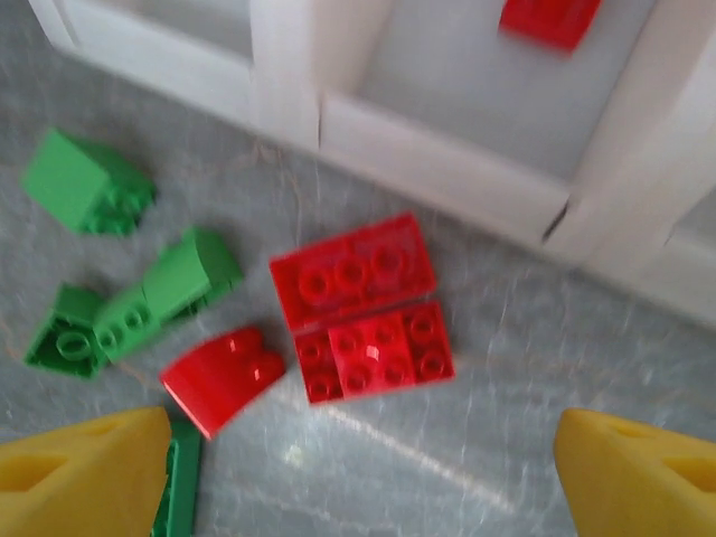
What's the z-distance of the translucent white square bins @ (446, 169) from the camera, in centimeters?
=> ~15.6 cm
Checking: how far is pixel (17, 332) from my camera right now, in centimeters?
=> ~23.8 cm
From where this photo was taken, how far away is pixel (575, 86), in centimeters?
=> ~17.8 cm
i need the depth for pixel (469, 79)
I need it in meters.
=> ~0.187 m
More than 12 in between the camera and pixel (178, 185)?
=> no
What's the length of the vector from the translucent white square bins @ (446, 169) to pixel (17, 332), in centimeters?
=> ~24.5 cm
